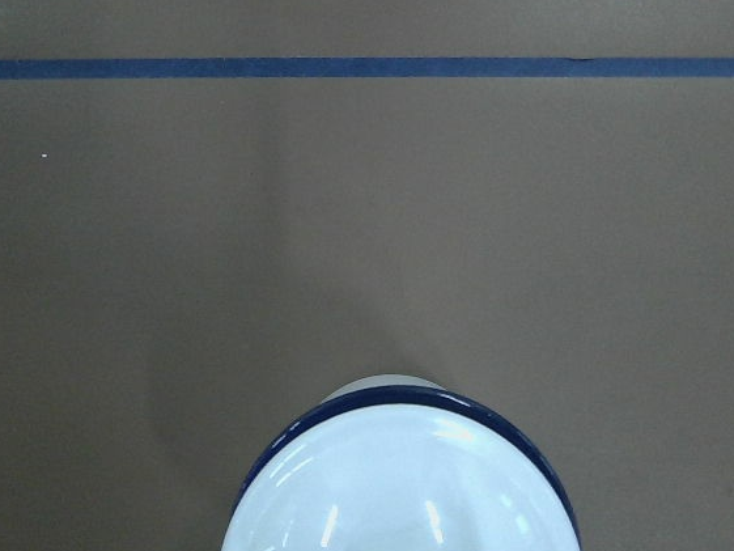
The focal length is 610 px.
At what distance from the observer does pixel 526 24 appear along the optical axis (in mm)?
297

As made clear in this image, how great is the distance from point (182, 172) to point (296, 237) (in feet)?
0.209

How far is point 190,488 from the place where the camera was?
286 mm

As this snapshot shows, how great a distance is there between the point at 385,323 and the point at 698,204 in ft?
0.525

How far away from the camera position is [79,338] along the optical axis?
0.291 m

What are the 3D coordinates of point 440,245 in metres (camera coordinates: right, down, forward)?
(0.035, -0.014, 0.292)

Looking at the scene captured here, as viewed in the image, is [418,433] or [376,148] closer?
[418,433]

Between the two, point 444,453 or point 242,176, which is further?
point 242,176

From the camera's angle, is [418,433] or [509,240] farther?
[509,240]

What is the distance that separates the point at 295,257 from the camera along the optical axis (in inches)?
11.50

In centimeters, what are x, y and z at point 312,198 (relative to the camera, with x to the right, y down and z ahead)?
(-2.6, -3.7, 29.4)

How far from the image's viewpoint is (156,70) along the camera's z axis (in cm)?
29.7

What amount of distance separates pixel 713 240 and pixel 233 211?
0.755 feet

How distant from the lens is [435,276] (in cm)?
29.1

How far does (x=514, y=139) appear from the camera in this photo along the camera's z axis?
29.4 cm

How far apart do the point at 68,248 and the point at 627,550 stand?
301 millimetres

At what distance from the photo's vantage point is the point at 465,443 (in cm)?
16.8

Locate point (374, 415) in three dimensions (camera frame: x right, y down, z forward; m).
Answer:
(0.002, 0.039, 0.170)

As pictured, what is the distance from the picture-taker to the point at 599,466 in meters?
0.285

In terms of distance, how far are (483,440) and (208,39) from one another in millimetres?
234

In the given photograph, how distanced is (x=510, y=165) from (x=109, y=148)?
0.195m
